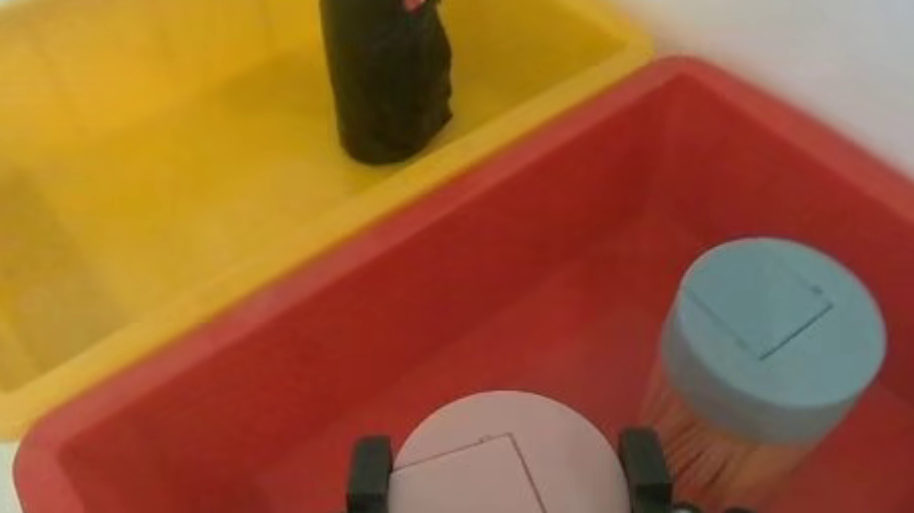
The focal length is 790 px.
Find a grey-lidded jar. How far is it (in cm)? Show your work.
Position in the image: (770, 331)
Edge pixels: (676, 298), (819, 441)
Size in pixels = √((819 - 676)² + (441 - 298)²) = 202 px
Real size ≈ 4.4 cm
Distance from the camera = focal length × real size / size in pixels = 790 × 4.4 / 202 = 17.2 cm
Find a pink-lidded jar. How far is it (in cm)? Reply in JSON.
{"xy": [500, 511], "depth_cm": 15.3}
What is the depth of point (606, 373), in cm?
25.5
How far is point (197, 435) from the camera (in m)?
0.205
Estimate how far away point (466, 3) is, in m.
0.333
